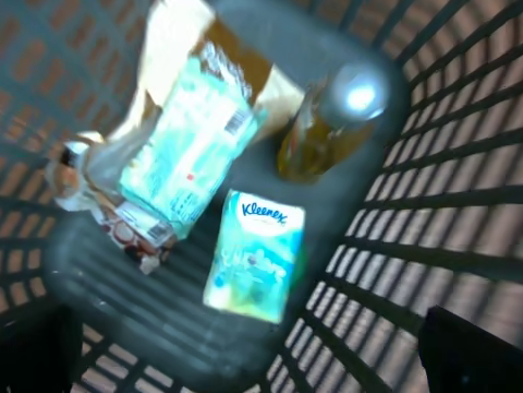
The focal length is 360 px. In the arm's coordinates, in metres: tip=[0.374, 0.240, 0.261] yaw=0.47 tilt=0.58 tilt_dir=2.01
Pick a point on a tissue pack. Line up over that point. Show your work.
Tissue pack: at (255, 257)
Spot straight below the gripper: (238, 276)
Gap right in the picture ≈ 0.010 m
Gap up in the picture ≈ 0.012 m
Picture right, in the arm's axes = (cos(yaw), sin(yaw)) = (cos(0.47), sin(0.47)) = (0.892, 0.453)
Picture up, in the arm's axes = (-sin(yaw), cos(yaw)) = (-0.453, 0.892)
Move = gap right × picture right + gap up × picture up = 0.010 × (0.892, 0.453) + 0.012 × (-0.453, 0.892) = (0.003, 0.015) m
Goal = tip + move = (0.374, 0.240) + (0.003, 0.015) = (0.377, 0.255) m
Length of the move = √(0.003² + 0.015²) = 0.015 m
Lined up already (within 0.02 m)? 0.015 < 0.02, so yes
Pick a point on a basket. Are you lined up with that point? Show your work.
Basket: at (462, 164)
Spot straight below the gripper: (238, 276)
Gap right in the picture ≈ 0.133 m
Gap up in the picture ≈ 0.068 m
Picture right, in the arm's axes = (cos(yaw), sin(yaw)) = (cos(0.47), sin(0.47)) = (0.892, 0.453)
Picture up, in the arm's axes = (-sin(yaw), cos(yaw)) = (-0.453, 0.892)
Move = gap right × picture right + gap up × picture up = 0.133 × (0.892, 0.453) + 0.068 × (-0.453, 0.892) = (0.088, 0.121) m
Goal = tip + move = (0.374, 0.240) + (0.088, 0.121) = (0.462, 0.361) m
Length of the move = √(0.088² + 0.121²) = 0.150 m
Lined up (within 0.02 m)? 0.150 ≥ 0.02, so no
